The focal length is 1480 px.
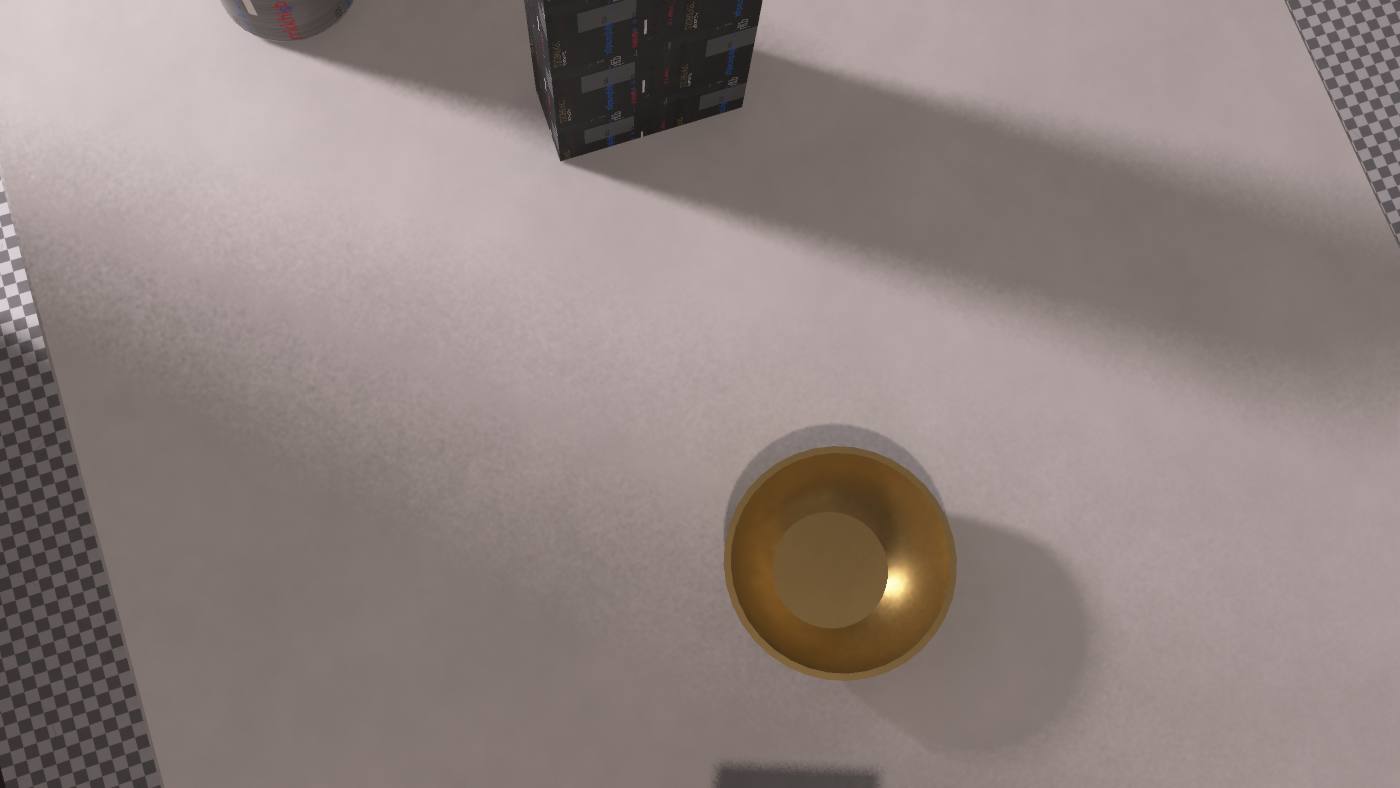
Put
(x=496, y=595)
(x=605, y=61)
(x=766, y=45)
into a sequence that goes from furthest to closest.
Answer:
(x=766, y=45)
(x=496, y=595)
(x=605, y=61)

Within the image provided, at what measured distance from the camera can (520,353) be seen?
2.213 feet

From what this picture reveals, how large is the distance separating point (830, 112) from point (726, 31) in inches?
4.08

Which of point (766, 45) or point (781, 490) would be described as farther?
point (766, 45)

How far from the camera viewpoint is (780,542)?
65.7 cm

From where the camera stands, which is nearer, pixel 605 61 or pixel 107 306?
pixel 605 61

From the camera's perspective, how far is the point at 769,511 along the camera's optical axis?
2.132ft

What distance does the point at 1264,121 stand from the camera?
720 mm

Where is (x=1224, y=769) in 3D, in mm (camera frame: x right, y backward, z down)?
(229, -649, 164)

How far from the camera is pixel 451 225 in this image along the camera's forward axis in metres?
0.687

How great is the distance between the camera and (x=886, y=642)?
636 millimetres

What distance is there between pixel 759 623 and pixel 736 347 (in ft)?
0.423

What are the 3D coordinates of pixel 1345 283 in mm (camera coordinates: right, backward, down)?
(306, -703, -52)

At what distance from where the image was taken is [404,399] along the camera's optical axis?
667 mm

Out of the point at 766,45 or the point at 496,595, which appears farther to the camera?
the point at 766,45

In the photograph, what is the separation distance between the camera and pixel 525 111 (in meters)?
0.701

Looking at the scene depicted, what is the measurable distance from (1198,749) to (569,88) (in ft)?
1.296

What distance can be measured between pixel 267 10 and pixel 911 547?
37.5 cm

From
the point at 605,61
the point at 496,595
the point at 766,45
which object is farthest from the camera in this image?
the point at 766,45

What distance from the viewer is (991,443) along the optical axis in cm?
67.7

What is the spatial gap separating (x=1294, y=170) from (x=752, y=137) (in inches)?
10.32

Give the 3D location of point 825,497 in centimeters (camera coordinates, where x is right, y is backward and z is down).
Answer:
(5.6, -65.8, 4.6)

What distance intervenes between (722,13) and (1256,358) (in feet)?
0.983
